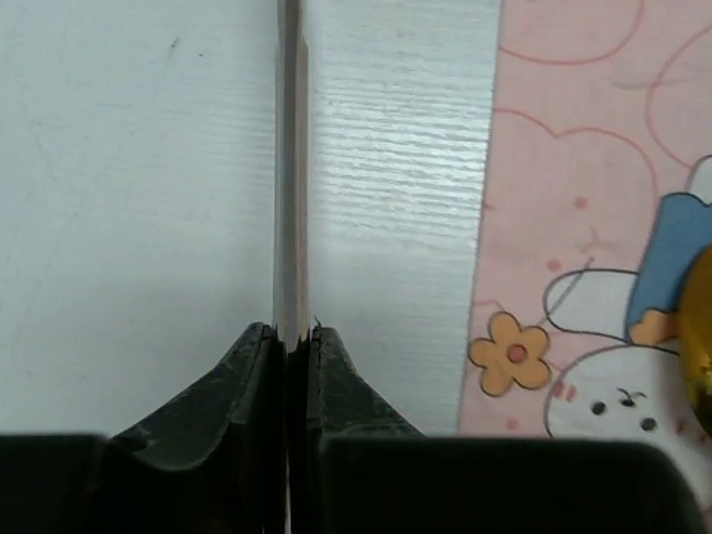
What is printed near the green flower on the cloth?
The flower is orange; a white cartoon animal is near it.
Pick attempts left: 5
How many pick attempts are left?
5 pick attempts
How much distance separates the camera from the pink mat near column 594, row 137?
Roughly 18.6 cm.
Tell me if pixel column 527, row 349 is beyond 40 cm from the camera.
no
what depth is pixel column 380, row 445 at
Depth: 3.4 cm.
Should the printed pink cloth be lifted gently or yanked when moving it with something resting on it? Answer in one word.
Gently
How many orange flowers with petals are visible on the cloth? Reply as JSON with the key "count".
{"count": 1}
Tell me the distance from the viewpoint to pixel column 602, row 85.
Looks like 18.6 cm.
